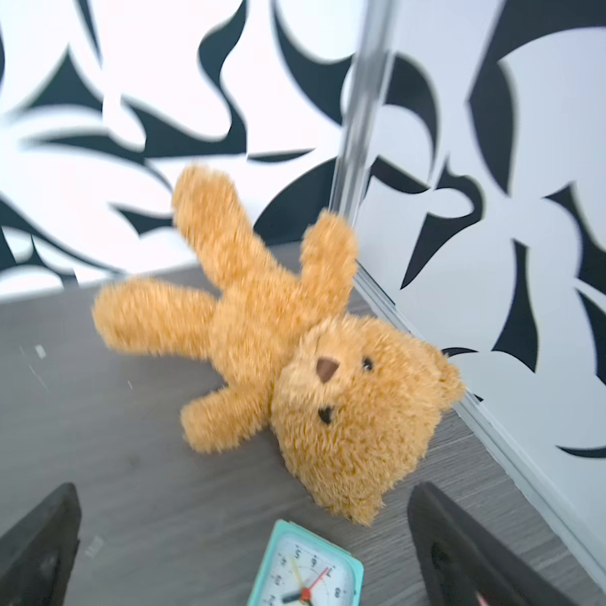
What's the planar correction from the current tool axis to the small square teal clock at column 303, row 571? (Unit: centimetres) Aligning the claw with the small square teal clock at column 303, row 571 in gripper coordinates takes 3.2 centimetres right and 15.3 centimetres down.
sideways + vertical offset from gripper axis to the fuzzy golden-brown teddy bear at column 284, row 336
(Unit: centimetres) The in-plane displacement from the gripper axis to the fuzzy golden-brown teddy bear at column 284, row 336 amounts to 2.6 centimetres right and 6.9 centimetres down.
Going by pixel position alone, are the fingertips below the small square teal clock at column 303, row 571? No.
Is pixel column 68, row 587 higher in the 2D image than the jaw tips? No.
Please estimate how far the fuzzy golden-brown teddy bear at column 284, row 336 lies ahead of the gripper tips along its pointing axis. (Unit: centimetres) Measured along the approach axis, the fingertips are short of the fuzzy golden-brown teddy bear at column 284, row 336 by 19.6 centimetres.
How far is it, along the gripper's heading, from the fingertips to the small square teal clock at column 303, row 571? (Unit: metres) The small square teal clock at column 303, row 571 lies ahead of the gripper tips, along the gripper axis, by 0.061 metres.
